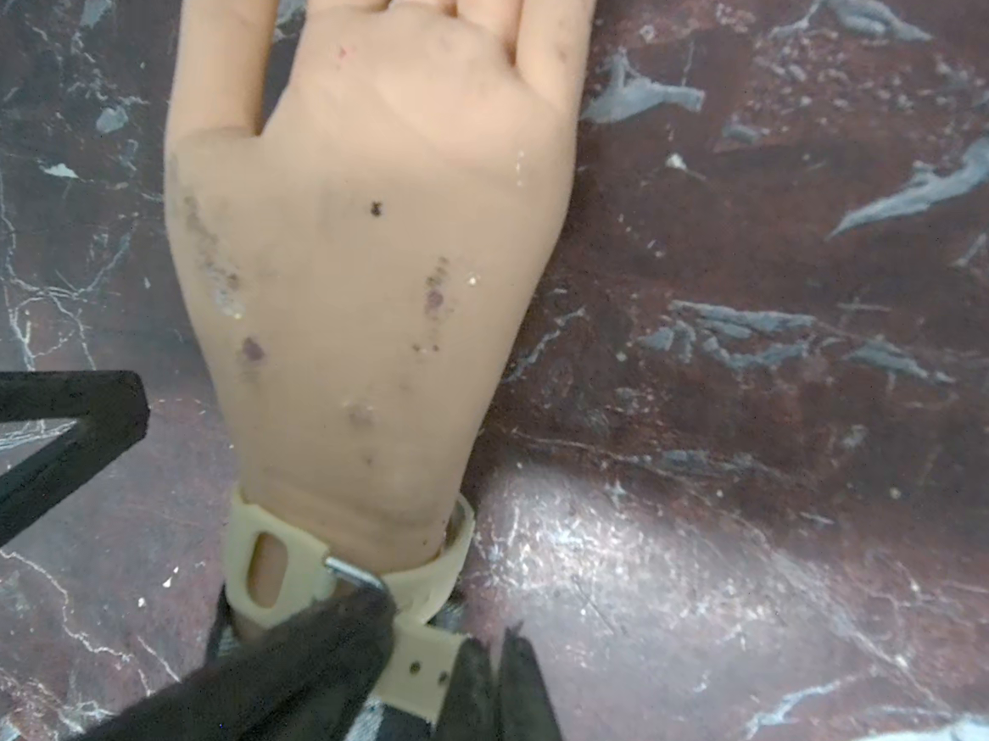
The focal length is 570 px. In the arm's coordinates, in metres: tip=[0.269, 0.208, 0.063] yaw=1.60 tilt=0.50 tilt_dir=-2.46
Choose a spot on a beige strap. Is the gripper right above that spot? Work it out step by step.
Beige strap: pixel (410, 687)
Where the gripper would land: (560, 539)
Gap right in the image ≈ -0.017 m
Gap up in the image ≈ -0.010 m
Image right, in the arm's axes = (cos(yaw), sin(yaw)) = (cos(1.60), sin(1.60)) = (-0.029, 1.000)
Image up, in the arm's axes = (-sin(yaw), cos(yaw)) = (-1.000, -0.029)
Move = gap right × image right + gap up × image up = -0.017 × (-0.029, 1.000) + (-0.010) × (-1.000, -0.029) = (0.010, -0.017) m
Goal = tip + move = (0.269, 0.208) + (0.010, -0.017) = (0.279, 0.191) m
Length of the move = √(0.010² + (-0.017)²) = 0.01972 m
Lined up (within 0.02 m)? 0.01972 < 0.02, so yes
